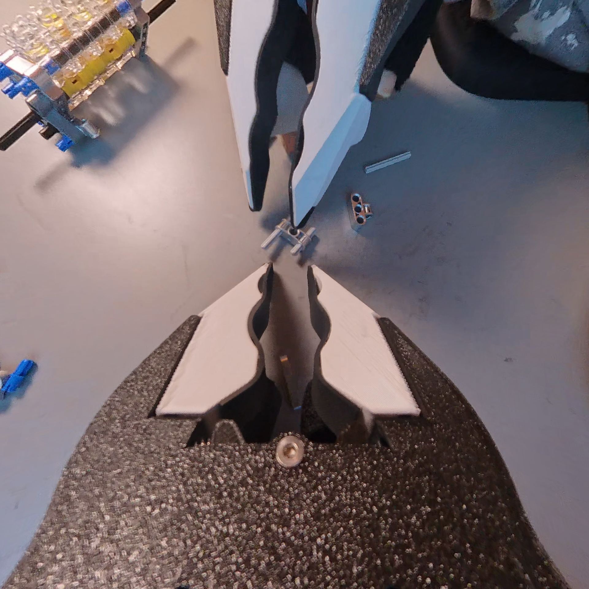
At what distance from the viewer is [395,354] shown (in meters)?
0.080

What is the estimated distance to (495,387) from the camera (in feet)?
0.517

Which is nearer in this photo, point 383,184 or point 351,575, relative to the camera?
point 351,575

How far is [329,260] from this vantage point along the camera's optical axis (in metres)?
0.163

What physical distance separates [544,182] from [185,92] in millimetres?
285

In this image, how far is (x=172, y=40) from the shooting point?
184mm

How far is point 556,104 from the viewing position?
0.220 meters

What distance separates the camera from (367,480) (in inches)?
1.88

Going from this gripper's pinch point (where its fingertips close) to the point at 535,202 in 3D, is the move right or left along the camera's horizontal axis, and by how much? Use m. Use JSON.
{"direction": "right", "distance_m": 0.188}

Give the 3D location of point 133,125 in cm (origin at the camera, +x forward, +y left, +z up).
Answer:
(16.6, 10.8, 11.4)

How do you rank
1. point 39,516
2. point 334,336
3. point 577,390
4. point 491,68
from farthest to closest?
point 491,68
point 577,390
point 39,516
point 334,336

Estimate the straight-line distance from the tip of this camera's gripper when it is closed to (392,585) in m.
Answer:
0.130

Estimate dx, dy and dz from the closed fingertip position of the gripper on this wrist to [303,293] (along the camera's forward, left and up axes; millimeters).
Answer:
(4, -6, -14)

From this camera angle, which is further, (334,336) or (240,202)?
(240,202)

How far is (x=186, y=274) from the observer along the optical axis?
14.9cm

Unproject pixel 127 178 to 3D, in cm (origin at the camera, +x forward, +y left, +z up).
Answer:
(15.7, 10.6, 7.4)

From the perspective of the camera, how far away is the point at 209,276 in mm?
151

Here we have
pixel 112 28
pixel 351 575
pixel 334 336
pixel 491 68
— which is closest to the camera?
pixel 351 575

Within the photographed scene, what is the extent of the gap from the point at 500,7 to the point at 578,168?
138 mm

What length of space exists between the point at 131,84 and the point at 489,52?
273 millimetres

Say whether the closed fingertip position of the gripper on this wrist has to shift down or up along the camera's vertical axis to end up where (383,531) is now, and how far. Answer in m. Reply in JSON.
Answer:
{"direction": "down", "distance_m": 0.054}

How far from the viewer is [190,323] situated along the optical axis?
92 mm

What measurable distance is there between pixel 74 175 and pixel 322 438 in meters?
0.217

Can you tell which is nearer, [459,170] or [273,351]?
[273,351]

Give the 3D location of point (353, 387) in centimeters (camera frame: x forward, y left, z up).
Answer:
(7.0, -1.7, -2.6)

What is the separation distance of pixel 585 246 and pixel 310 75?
9.34 inches

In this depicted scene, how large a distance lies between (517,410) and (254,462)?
18.7cm
